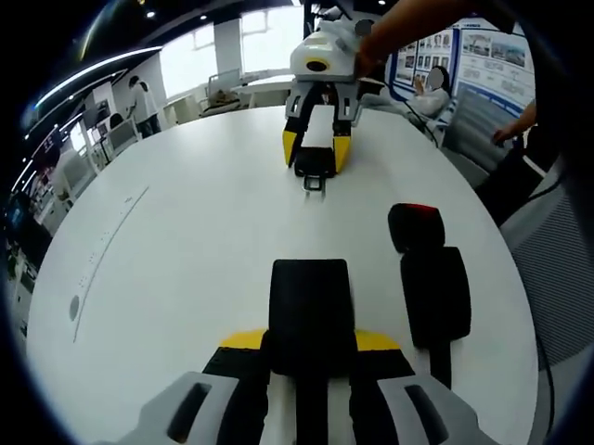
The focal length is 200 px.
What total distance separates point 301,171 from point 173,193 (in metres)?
0.212

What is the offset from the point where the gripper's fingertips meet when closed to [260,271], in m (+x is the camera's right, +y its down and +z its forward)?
(-0.045, -0.030, 0.057)

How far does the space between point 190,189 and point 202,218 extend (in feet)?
0.281

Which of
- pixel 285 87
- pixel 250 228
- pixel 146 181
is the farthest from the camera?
pixel 285 87

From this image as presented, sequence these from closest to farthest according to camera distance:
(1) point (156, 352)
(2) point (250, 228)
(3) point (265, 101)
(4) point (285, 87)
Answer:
(1) point (156, 352) < (2) point (250, 228) < (4) point (285, 87) < (3) point (265, 101)

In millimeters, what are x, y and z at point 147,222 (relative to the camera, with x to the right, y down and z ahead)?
(-238, -26, 222)

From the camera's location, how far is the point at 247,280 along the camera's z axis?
16.7 centimetres

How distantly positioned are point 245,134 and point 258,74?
13.466 ft

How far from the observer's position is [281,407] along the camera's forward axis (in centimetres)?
10.0

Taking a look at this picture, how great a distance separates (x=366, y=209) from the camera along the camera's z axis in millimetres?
220

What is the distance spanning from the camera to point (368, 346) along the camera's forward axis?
0.088 m

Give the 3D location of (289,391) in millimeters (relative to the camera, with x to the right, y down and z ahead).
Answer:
(-12, 107, 108)

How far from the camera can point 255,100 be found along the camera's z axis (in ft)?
5.480

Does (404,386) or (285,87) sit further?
(285,87)

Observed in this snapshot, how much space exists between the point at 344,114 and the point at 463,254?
0.230m

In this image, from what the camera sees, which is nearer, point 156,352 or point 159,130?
point 156,352

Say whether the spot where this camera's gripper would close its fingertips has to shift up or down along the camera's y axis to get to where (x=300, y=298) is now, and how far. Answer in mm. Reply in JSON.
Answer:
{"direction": "up", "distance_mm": 22}

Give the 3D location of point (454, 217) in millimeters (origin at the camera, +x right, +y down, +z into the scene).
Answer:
(203, -30, 214)

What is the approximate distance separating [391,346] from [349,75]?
0.283 metres

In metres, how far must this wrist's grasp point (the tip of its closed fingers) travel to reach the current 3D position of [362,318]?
0.049

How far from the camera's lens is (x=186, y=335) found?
0.131 meters

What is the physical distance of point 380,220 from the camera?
0.689 ft

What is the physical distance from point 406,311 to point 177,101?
15.850ft

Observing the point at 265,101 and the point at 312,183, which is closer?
the point at 312,183

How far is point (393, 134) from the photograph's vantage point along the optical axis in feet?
1.287

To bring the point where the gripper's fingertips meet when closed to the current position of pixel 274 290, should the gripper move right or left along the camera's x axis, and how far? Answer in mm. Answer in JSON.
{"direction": "left", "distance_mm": 24}

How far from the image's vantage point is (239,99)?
1.837m
